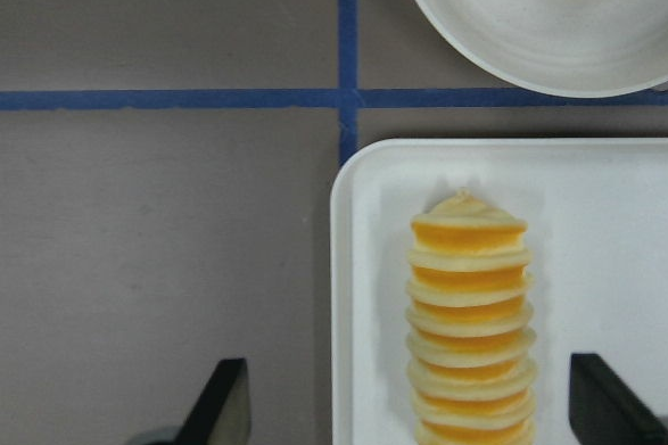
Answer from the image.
[INFO] side offset the bread seen at [469, 327]: 3.7 centimetres to the right.
[INFO] estimated depth of the bread seen at [469, 327]: 25.4 centimetres.
[INFO] delta to the white tray seen at [637, 247] (gripper frame): 13.7 centimetres to the right / 0.5 centimetres up / 13.3 centimetres forward.
